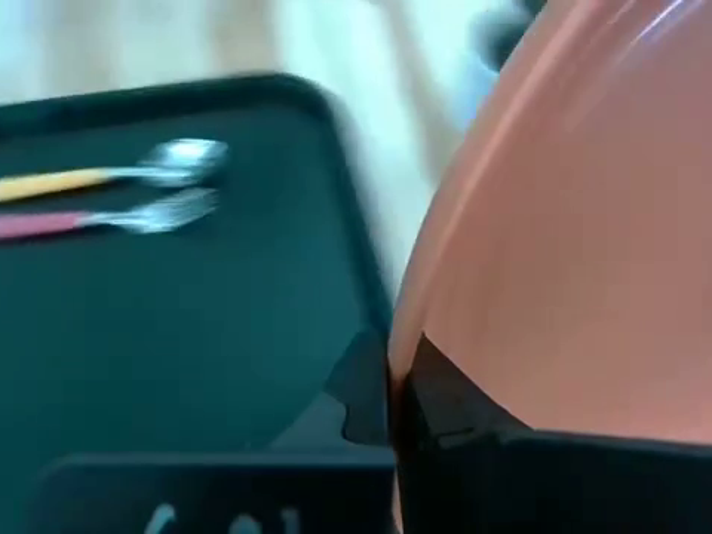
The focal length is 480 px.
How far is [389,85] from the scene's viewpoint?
470 millimetres

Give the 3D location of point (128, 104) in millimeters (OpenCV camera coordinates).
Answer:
(-201, -143, 411)

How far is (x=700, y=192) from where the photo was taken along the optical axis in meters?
0.155

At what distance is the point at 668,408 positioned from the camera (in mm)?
173

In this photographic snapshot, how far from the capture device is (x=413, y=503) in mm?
73

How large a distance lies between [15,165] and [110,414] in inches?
9.06

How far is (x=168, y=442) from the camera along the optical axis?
31.6 cm

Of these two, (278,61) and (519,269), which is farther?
(278,61)

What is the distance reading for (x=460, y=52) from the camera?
0.500m

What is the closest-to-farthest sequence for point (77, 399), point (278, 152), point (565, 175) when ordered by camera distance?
point (565, 175) < point (77, 399) < point (278, 152)

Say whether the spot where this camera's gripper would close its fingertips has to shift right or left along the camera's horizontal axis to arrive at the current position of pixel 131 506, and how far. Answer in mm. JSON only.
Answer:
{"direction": "left", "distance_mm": 20}

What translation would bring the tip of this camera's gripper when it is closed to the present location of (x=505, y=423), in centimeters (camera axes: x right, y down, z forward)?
(1.6, 0.1, -4.4)

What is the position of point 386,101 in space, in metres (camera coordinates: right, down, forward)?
(0.028, -0.157, 0.461)

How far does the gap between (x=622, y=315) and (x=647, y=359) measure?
0.021 metres

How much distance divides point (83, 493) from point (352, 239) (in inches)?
14.06

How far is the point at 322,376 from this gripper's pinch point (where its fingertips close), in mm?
247

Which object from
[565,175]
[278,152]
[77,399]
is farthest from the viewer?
[278,152]

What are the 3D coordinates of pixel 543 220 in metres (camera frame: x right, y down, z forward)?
(0.056, -0.014, 0.148)

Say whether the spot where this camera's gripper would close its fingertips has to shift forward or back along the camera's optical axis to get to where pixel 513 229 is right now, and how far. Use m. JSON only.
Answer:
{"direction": "forward", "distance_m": 0.037}

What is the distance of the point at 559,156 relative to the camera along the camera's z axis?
0.473 feet

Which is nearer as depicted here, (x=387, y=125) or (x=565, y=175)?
(x=565, y=175)

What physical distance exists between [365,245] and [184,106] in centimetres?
21.0

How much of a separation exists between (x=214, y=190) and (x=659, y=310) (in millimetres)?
329

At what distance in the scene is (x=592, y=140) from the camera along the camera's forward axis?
5.66 inches

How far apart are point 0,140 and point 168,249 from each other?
7.27 inches

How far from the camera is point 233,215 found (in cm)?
39.0

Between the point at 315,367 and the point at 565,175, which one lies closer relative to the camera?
the point at 565,175
